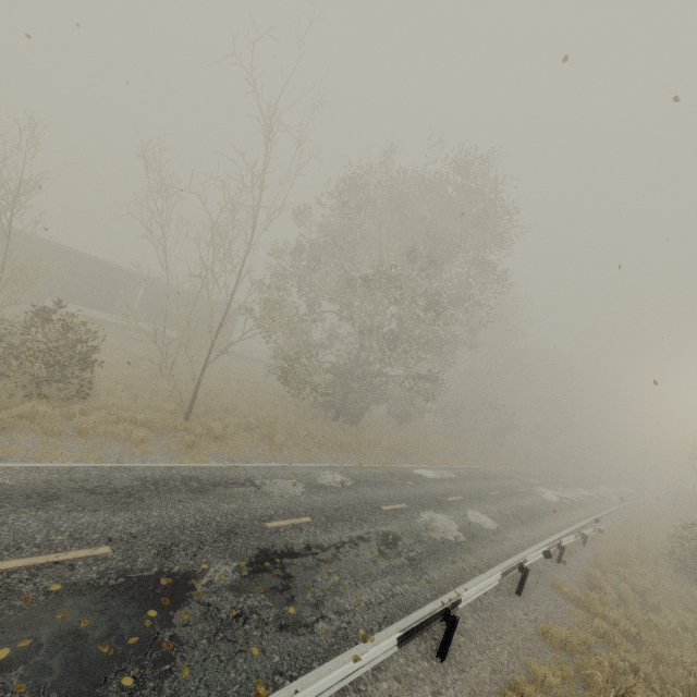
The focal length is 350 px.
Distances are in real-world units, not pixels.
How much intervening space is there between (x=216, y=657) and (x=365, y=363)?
1925 centimetres

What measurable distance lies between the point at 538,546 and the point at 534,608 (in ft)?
17.7

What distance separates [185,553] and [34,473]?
13.9ft

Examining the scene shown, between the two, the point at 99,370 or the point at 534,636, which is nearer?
the point at 534,636

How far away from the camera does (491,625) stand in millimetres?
8727

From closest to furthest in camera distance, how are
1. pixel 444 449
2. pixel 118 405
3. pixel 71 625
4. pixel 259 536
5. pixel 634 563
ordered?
1. pixel 71 625
2. pixel 259 536
3. pixel 118 405
4. pixel 634 563
5. pixel 444 449

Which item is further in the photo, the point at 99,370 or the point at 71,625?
the point at 99,370

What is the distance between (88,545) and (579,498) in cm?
3356

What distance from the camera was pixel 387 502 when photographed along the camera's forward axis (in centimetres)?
1336

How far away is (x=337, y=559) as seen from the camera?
8.73 metres

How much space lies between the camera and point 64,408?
39.1 feet

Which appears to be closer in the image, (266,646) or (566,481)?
(266,646)

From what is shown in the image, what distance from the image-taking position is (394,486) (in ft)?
50.9

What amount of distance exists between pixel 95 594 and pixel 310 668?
3.67 metres

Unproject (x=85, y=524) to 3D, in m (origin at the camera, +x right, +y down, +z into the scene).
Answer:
(-5.22, 3.49, 6.92)

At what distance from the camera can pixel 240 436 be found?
15.8 meters

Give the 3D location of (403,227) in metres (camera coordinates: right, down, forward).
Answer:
(3.63, -8.02, 23.03)

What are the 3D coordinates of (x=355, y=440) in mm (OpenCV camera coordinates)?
(430, 5591, 21172)

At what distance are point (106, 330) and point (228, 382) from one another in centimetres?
1137

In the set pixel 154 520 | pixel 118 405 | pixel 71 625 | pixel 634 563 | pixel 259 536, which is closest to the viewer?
pixel 71 625

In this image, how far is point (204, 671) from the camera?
16.5ft

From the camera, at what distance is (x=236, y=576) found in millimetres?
6973
